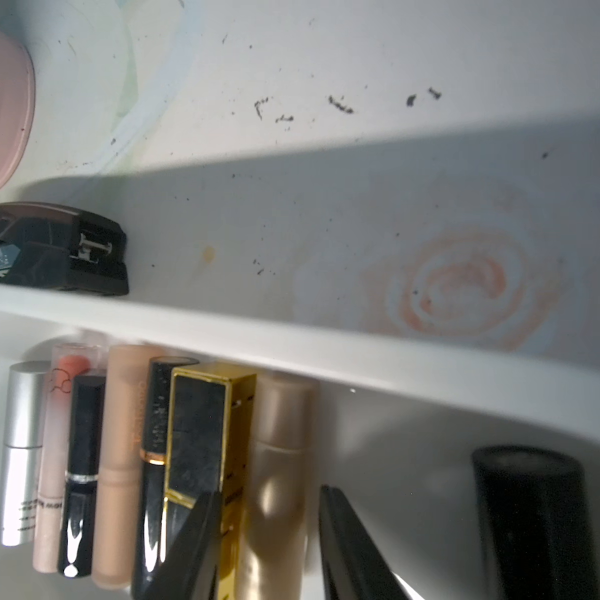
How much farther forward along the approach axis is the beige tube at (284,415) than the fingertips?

0.009 metres

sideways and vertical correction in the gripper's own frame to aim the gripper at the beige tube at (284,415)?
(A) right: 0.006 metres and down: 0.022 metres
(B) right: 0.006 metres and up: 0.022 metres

B

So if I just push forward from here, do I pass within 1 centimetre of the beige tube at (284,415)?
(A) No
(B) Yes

A

